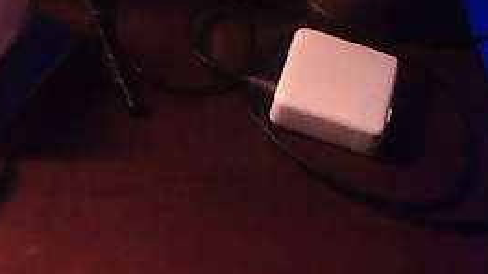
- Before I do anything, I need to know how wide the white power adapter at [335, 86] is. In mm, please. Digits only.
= 79
